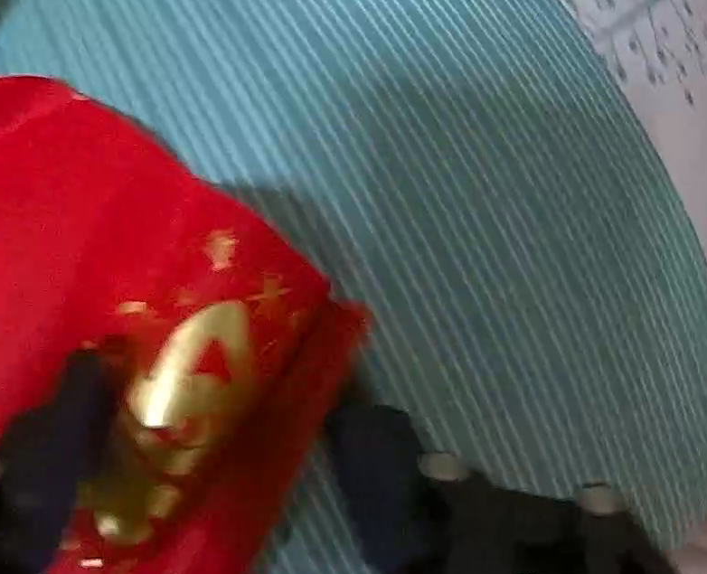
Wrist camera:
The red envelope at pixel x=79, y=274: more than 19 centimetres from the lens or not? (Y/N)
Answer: N
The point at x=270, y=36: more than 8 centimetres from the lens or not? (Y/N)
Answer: Y
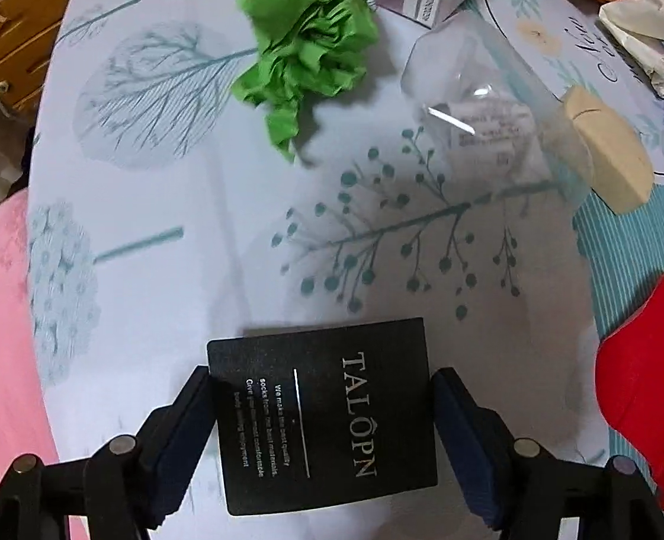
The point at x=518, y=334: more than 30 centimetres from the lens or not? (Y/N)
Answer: N
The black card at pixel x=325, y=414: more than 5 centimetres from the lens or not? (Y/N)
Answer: Y
